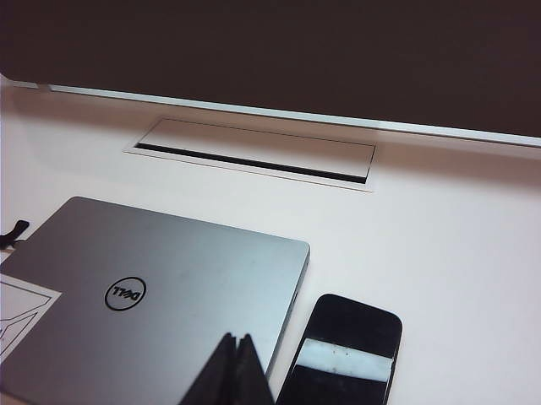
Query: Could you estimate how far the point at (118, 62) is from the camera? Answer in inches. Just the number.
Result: 26.6
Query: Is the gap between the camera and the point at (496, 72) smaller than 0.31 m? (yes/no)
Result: no
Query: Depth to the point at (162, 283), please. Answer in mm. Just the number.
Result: 391
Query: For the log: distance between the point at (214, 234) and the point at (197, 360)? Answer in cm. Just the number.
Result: 14.8
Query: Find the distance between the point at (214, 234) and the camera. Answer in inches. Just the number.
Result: 17.2
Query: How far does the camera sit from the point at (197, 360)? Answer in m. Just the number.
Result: 0.328
